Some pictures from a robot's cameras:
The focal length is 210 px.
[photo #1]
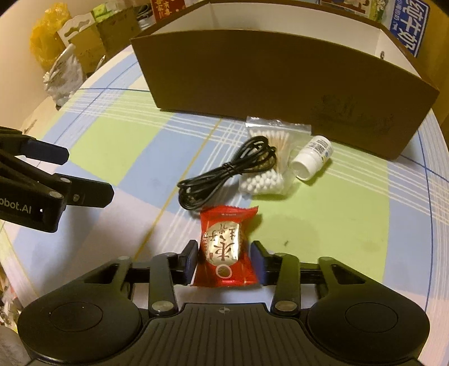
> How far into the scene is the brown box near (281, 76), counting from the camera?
about 17.7 centimeters
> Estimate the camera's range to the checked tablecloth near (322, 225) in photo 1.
about 17.8 centimeters
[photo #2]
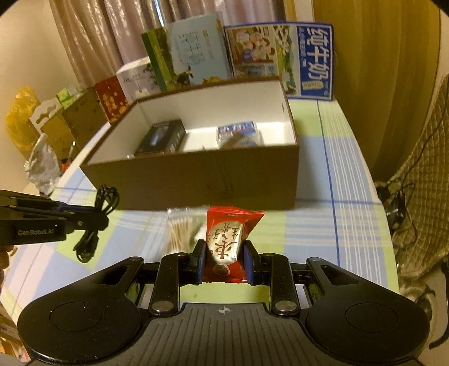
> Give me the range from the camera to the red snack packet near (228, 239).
about 13.6 centimeters
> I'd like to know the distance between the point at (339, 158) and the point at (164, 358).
about 40.9 centimeters
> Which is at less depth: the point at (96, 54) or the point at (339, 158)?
the point at (339, 158)
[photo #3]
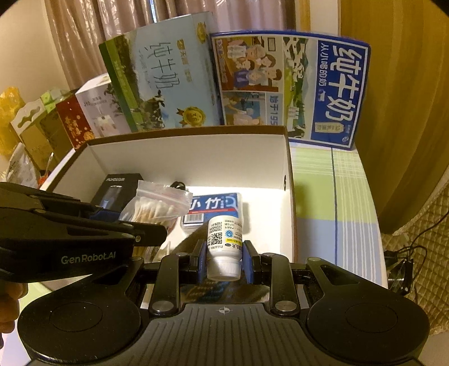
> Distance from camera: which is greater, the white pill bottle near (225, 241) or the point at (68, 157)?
the point at (68, 157)
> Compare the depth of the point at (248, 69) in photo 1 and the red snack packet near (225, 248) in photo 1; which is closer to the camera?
the red snack packet near (225, 248) in photo 1
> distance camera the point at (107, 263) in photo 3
about 9.0 centimeters
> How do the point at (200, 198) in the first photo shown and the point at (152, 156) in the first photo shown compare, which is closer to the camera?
the point at (200, 198) in the first photo shown
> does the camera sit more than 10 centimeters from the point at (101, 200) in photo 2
yes
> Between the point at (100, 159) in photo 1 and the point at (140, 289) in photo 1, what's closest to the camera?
the point at (140, 289) in photo 1
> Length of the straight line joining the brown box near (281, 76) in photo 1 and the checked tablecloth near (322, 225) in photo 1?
about 14.9 centimeters
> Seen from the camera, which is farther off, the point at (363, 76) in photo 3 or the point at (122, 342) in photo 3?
the point at (363, 76) in photo 3
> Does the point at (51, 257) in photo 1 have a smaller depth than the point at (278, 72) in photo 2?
yes
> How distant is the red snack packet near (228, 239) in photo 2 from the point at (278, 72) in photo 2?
about 52.2 centimeters
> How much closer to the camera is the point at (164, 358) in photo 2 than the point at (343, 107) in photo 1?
14.1 centimeters
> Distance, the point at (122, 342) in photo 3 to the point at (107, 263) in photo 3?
about 6.0 centimeters
